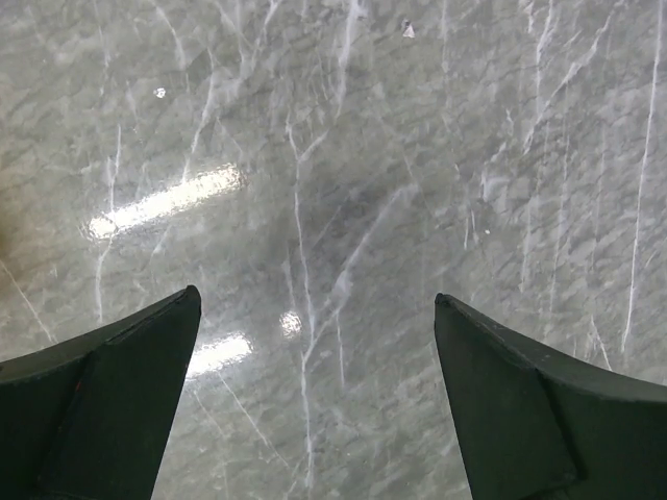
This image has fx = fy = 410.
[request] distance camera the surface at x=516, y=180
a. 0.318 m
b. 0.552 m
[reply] a
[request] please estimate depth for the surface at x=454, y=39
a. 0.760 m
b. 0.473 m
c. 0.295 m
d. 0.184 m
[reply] c
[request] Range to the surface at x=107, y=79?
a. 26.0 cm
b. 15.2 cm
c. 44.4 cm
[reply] a
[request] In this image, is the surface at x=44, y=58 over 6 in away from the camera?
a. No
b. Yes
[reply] b
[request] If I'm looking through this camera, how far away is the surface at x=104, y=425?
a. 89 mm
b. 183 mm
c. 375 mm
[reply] a
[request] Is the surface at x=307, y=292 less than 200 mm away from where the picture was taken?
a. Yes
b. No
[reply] b
